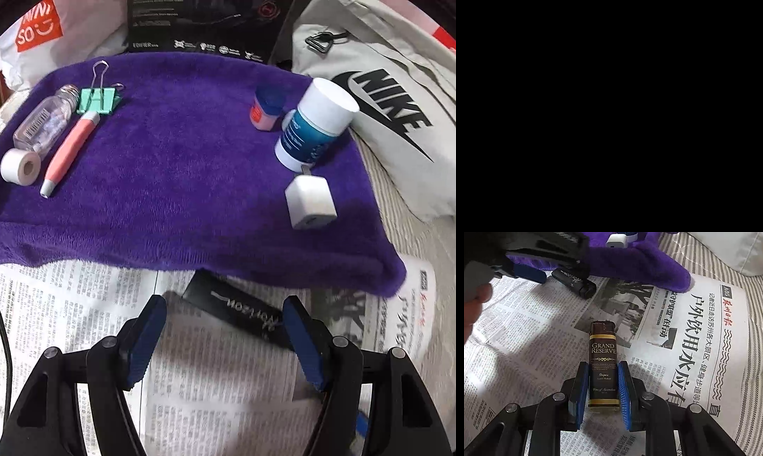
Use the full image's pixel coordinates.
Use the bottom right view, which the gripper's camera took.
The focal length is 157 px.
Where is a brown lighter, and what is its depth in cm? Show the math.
Location: (603, 357)
Edges: (589, 365), (617, 365)
Span in pixels = 617 − 589 = 28 px
Real span ≈ 2.1 cm
Distance from the camera = focal length × real span / span in pixels = 157 × 2.1 / 28 = 11.8 cm
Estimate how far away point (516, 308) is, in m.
0.191
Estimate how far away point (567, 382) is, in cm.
9.5
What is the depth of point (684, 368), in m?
0.114
